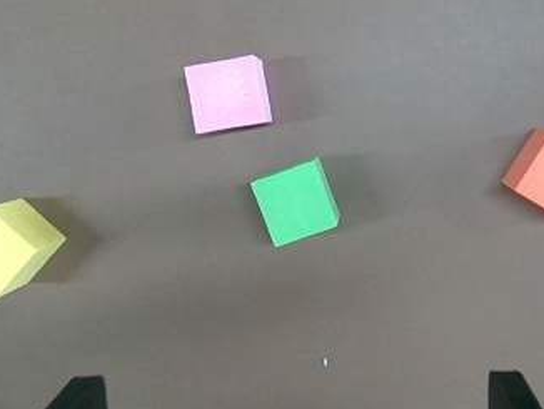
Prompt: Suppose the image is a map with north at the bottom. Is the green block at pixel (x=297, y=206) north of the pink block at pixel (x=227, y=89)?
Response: yes

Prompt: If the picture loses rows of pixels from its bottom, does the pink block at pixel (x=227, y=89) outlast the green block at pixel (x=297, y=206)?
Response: yes

